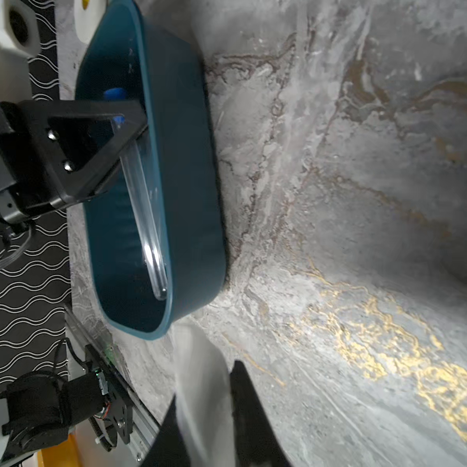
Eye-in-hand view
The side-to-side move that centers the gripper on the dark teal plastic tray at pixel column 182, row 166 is 1.0 in left.
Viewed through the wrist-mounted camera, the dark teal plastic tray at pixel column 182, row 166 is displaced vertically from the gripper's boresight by 1.7 in up.
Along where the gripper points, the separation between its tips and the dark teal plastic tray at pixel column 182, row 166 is 4.7 in.
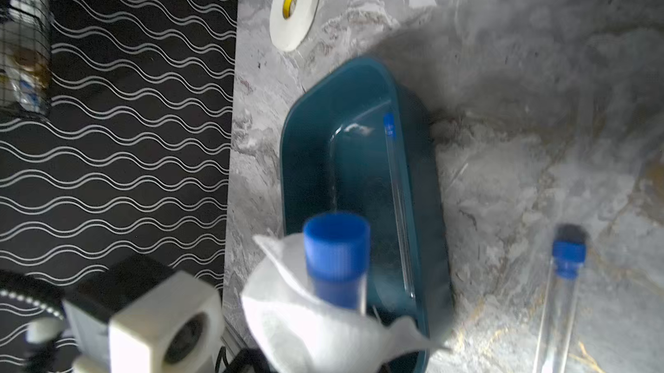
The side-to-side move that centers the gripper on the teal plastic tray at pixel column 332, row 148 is 0.6 in left.
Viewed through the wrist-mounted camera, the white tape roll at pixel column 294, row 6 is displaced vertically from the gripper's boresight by 5.4 in up.
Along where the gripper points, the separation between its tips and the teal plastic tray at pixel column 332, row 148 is 10.2 in.
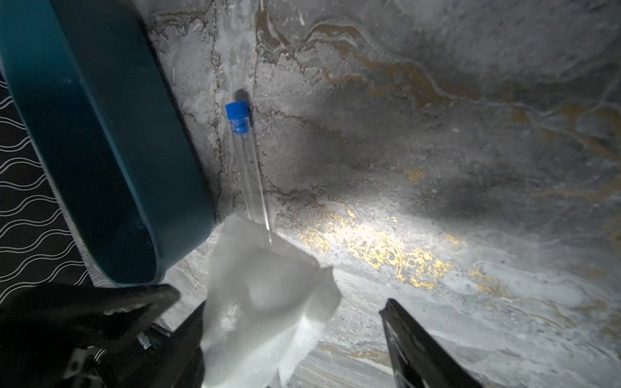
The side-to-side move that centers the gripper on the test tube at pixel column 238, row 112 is 1.8 in left.
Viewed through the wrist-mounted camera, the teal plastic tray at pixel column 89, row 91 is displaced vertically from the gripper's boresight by 3.1 in up.
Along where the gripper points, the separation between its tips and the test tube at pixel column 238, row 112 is 3.9 in.
